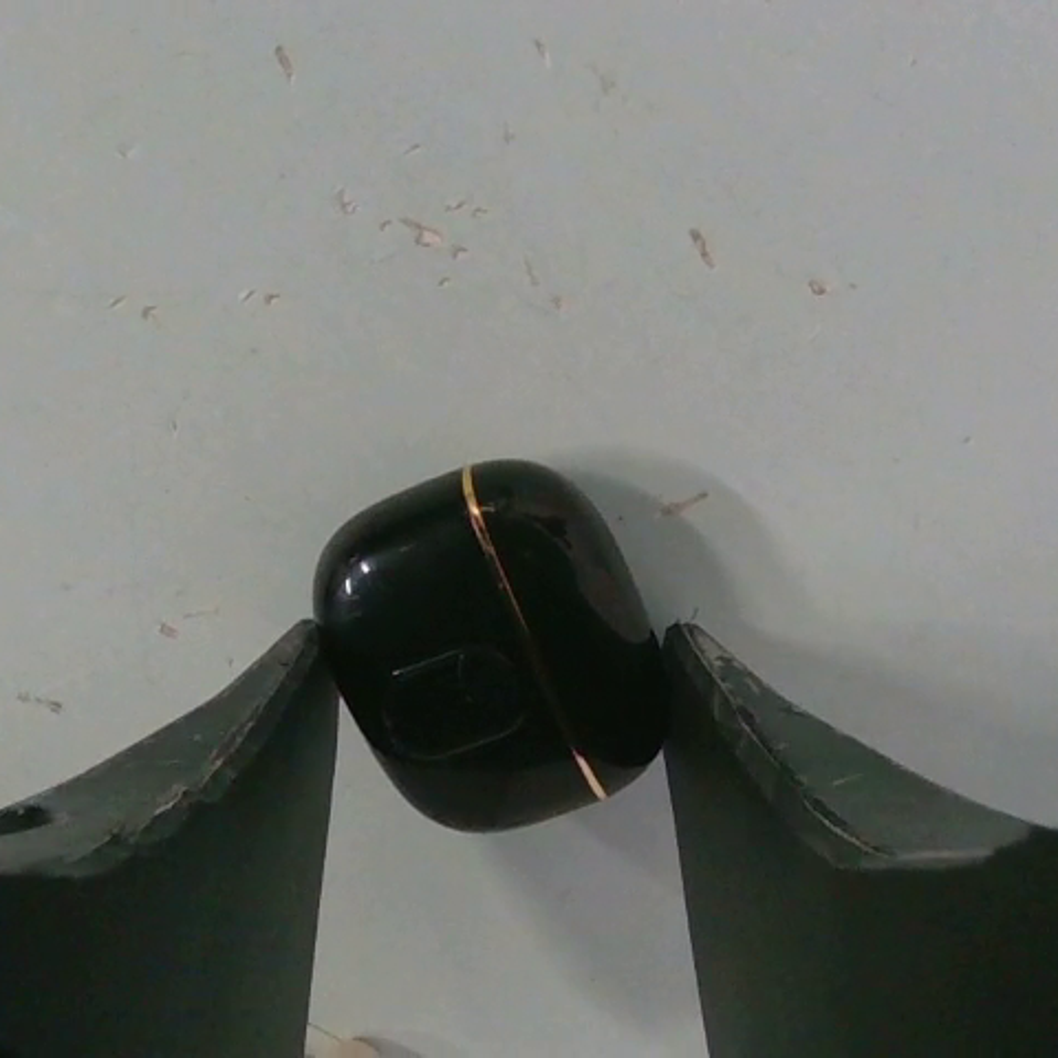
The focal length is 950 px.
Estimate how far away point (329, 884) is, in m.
0.17
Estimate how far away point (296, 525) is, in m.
0.15
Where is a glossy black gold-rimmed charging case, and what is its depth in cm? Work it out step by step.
Location: (483, 622)
Edge pixels: (423, 483), (559, 813)
Size in pixels = sqrt((559 - 423)^2 + (813 - 483)^2) = 357 px
Physical size: about 5.1 cm
Depth = focal length * physical size / size in pixels = 950 * 5.1 / 357 = 13.6 cm
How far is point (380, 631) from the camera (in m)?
0.13
